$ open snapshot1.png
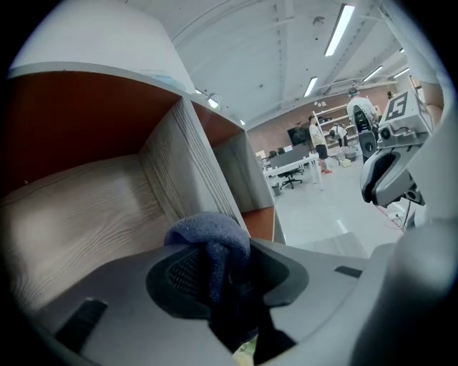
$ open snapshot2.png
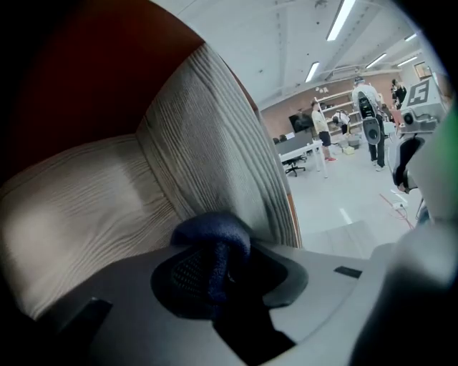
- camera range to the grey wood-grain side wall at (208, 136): 7.6 cm
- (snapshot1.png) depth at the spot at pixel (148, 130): 11.6 cm
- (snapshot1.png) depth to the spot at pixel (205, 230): 8.7 cm
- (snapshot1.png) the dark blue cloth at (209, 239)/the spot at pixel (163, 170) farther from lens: the spot at pixel (163, 170)
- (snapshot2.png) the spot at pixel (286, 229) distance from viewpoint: 8.3 cm
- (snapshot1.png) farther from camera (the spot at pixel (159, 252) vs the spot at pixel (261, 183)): the spot at pixel (261, 183)
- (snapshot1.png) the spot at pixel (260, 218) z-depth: 31.9 cm
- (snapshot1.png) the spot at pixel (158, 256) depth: 6.0 cm
